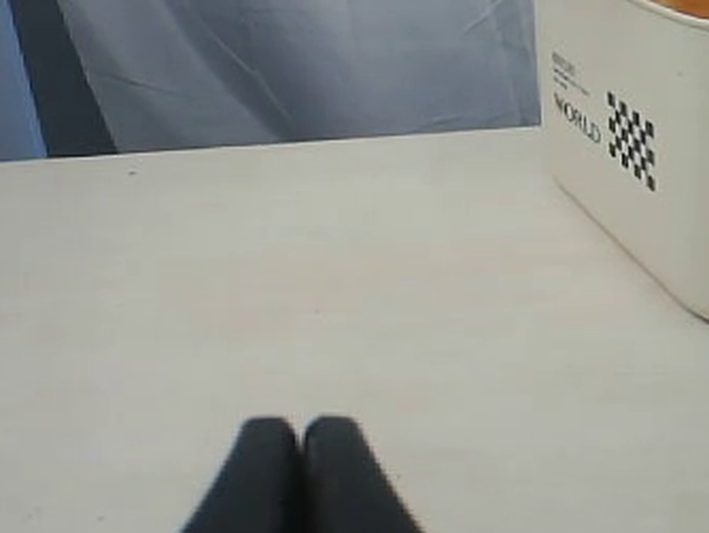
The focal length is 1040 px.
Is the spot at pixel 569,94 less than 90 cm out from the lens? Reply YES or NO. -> YES
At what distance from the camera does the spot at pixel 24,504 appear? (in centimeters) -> 41.2
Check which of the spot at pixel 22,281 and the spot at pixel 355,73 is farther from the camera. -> spot at pixel 355,73
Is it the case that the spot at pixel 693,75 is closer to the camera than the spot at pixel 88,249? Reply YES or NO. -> YES
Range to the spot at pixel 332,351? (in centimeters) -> 48.5
